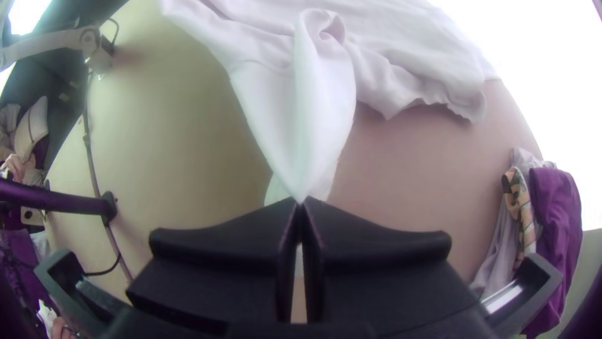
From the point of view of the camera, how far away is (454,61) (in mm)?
272

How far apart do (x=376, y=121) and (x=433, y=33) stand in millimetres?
234

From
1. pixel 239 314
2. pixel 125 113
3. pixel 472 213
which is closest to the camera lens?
pixel 239 314

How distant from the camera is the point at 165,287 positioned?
3.2 cm

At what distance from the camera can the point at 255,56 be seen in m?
0.226

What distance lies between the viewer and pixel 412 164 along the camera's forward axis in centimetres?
24.8

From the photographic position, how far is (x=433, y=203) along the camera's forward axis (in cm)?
23.3

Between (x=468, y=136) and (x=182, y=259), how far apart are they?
13.97 inches

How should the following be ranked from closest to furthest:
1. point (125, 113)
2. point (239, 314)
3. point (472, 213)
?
point (239, 314), point (472, 213), point (125, 113)

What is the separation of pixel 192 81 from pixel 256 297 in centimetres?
32.5

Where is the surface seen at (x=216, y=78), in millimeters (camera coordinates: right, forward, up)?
(-125, 289, 95)

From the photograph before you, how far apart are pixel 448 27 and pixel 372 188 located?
0.366m

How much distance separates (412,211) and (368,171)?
0.079 meters

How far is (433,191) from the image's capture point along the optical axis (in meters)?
0.237

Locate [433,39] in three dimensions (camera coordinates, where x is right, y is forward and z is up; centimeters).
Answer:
(23.6, 30.3, 18.7)

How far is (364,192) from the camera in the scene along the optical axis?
241 millimetres

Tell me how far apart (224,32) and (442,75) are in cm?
30.2

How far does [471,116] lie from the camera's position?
0.851 ft

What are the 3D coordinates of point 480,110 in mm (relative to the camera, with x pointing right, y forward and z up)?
(290, 257, 54)

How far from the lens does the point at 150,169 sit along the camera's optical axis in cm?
25.6

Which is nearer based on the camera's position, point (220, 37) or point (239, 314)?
point (239, 314)

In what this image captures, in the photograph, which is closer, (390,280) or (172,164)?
(390,280)
